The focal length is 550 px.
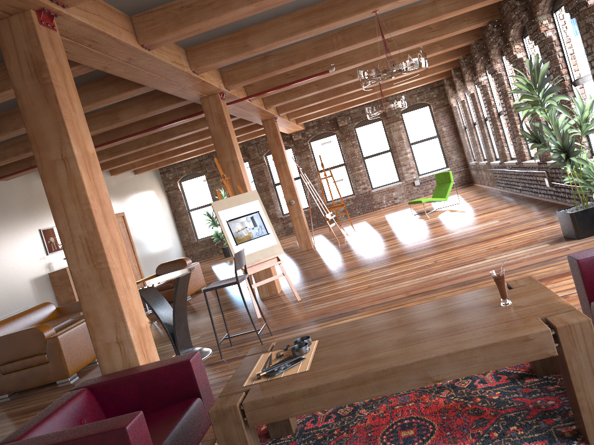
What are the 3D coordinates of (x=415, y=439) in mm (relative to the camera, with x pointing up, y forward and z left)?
(-1113, 2869, -609)

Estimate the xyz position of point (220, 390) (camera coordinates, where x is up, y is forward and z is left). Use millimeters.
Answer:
(-1393, 4637, 635)

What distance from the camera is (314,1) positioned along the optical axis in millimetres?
6109

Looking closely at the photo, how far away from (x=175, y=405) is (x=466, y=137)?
1415cm

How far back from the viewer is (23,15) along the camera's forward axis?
3641mm

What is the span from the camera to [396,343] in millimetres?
2749

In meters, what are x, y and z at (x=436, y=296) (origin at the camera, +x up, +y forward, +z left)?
(-0.73, 5.49, -1.39)

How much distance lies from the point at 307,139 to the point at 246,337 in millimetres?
11574

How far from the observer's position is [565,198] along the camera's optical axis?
27.4 feet

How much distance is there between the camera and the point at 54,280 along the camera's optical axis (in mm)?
10937

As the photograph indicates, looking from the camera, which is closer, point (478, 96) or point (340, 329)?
point (340, 329)

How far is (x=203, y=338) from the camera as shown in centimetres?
676

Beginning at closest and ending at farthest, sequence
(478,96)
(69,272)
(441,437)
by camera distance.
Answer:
(441,437) → (69,272) → (478,96)

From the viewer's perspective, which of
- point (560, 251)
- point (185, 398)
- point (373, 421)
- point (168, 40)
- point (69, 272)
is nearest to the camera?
point (373, 421)

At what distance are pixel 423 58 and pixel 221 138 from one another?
3.26 meters

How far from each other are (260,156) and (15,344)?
37.4 ft

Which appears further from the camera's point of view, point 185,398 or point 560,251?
point 560,251

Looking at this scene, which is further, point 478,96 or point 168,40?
point 478,96

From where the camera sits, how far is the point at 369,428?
3.13 meters

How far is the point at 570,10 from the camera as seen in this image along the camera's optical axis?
6.08 meters

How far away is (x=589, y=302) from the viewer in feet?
10.1

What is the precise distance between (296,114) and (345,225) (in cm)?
368

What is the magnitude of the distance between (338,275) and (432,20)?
12.7 ft
